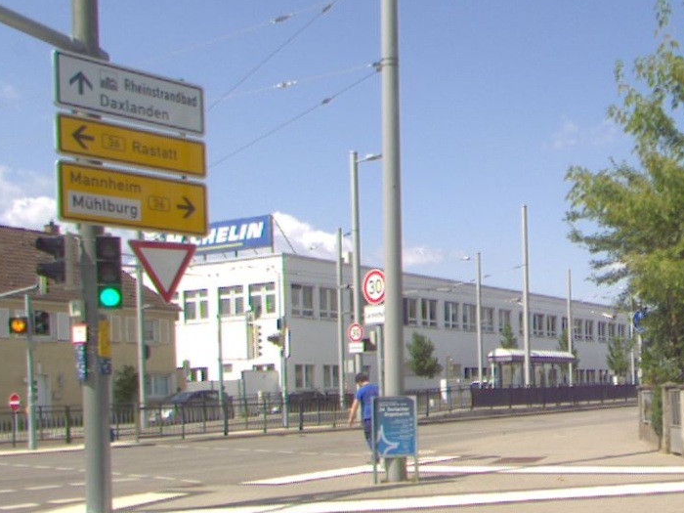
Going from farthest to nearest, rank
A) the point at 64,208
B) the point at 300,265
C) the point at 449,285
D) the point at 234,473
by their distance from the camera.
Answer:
the point at 449,285 > the point at 300,265 > the point at 234,473 > the point at 64,208

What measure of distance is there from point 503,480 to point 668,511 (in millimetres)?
4582

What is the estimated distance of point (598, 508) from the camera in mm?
10010

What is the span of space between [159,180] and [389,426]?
4713 millimetres

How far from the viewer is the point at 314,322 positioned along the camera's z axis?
67.2 metres

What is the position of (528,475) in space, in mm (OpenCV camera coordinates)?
(2801, 3212, 14415)

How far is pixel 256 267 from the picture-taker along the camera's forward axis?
2649 inches

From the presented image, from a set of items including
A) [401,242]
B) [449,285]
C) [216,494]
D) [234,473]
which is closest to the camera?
[216,494]

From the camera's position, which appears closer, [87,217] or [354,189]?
[87,217]

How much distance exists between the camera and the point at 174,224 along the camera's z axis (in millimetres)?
12497

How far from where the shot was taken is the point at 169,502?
1301cm

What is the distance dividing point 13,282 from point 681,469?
42876 millimetres

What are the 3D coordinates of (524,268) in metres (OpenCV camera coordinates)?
(7.84, 0.39, 41.65)

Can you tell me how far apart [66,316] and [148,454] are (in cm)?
3194

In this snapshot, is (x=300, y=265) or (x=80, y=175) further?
(x=300, y=265)

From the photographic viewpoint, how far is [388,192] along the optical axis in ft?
49.2

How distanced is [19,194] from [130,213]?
44.2 inches

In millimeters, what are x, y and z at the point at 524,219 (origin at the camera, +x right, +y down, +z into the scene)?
(7872, -1643, 41940)

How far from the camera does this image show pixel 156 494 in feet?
46.6

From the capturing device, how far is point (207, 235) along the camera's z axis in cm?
1277

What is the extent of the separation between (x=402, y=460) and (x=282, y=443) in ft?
35.8

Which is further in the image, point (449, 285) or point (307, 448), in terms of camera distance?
point (449, 285)

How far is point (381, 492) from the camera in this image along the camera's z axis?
1285 centimetres
